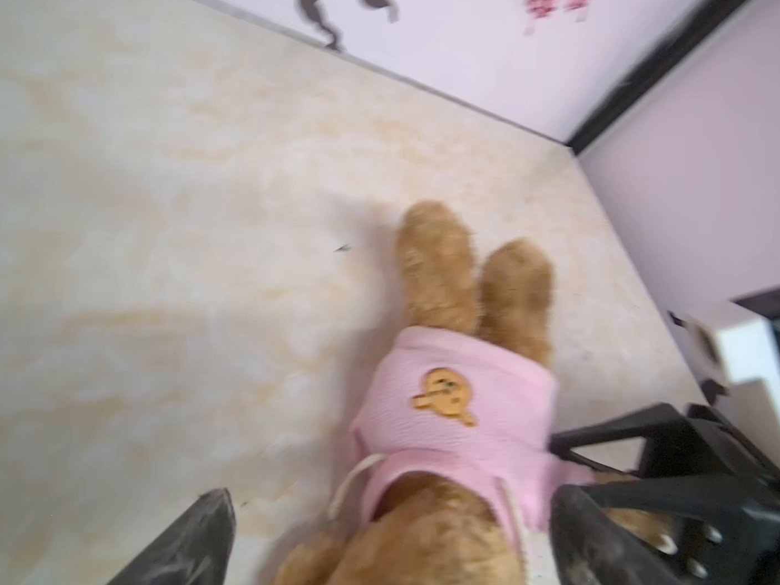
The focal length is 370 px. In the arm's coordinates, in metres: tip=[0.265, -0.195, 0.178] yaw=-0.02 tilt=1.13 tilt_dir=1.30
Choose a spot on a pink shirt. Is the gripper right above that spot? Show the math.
Pink shirt: at (455, 426)
Spot straight below the gripper: (250, 548)
Gap right in the image: about 0.091 m
Gap up in the image: about 0.055 m
Image right, in the arm's axes = (cos(yaw), sin(yaw)) = (cos(-0.02), sin(-0.02)) = (1.000, -0.020)
Image up, in the arm's axes = (-sin(yaw), cos(yaw)) = (0.020, 1.000)
Move = gap right * image right + gap up * image up = 0.091 * (1.000, -0.020) + 0.055 * (0.020, 1.000) = (0.092, 0.053) m
Goal = tip + move = (0.265, -0.195) + (0.092, 0.053) = (0.357, -0.142) m
Distance to move = sqrt(0.092^2 + 0.053^2) = 0.106 m
Lined up (within 0.02 m)? 0.106 >= 0.02, so no
